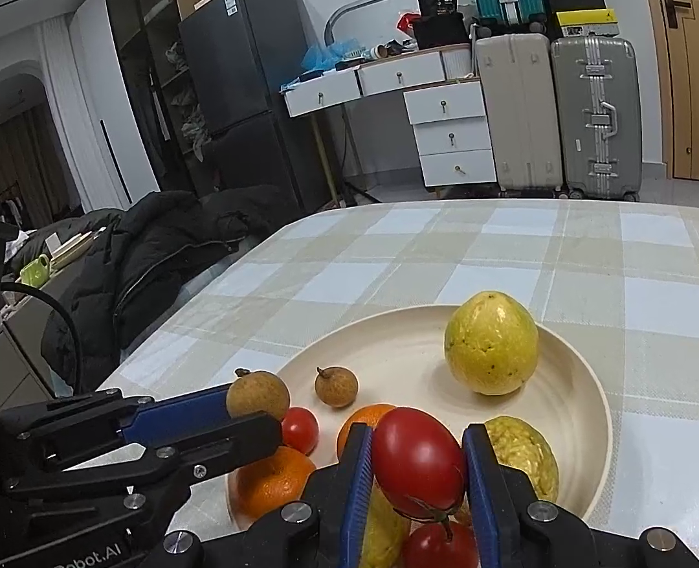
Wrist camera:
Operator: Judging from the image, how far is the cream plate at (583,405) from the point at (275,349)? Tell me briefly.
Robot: Around 26.2 cm.
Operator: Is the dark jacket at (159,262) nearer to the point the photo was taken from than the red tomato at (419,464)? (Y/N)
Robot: N
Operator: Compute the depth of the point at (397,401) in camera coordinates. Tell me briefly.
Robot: Estimated at 25.5 cm.
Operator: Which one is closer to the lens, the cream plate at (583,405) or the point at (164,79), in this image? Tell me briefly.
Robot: The cream plate at (583,405), I think.
